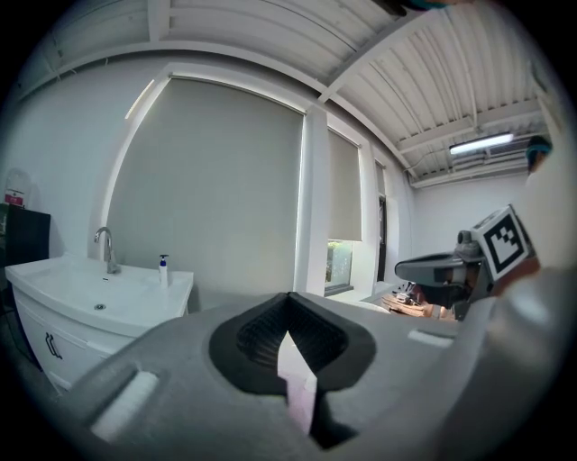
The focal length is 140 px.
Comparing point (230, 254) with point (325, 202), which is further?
point (325, 202)

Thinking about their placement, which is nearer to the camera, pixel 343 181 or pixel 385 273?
pixel 343 181

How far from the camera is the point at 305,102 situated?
1184 millimetres

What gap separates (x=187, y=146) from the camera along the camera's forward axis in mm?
800

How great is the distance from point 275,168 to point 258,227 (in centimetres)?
54.1

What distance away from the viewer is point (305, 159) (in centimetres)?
125.1

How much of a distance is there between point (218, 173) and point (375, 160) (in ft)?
8.130

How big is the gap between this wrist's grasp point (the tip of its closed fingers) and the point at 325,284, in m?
1.739

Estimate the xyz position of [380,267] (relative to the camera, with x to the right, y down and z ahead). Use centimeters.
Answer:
(165.5, 73.2, 209.5)

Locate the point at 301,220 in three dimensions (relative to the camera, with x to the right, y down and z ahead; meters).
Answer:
(0.121, -0.060, 1.196)

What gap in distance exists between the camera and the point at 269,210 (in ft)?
3.603

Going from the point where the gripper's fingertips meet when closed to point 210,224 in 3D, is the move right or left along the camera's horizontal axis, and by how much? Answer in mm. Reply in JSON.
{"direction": "left", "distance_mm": 548}

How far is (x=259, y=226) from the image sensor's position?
1.049m

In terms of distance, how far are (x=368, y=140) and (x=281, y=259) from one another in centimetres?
207.5

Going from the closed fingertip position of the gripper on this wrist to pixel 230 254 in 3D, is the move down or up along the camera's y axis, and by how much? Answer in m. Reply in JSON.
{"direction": "down", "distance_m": 0.146}

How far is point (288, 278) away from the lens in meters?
1.142

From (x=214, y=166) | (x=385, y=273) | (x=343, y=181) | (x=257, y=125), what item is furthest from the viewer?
(x=385, y=273)

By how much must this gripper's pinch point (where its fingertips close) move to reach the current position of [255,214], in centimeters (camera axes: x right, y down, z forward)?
(-25.9, -14.9, 93.2)

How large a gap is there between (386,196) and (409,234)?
974 millimetres

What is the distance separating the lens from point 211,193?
35.04 inches

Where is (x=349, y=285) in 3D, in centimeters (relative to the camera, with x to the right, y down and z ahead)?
(86.0, 82.8, 172.3)

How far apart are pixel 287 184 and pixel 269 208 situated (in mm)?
292

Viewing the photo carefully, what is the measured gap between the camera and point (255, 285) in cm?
100.2

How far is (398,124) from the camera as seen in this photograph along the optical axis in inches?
57.21

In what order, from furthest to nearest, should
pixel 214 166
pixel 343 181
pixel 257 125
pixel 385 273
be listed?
1. pixel 385 273
2. pixel 343 181
3. pixel 257 125
4. pixel 214 166

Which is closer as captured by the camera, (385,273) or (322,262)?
(322,262)

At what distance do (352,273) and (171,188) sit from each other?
85.74 inches
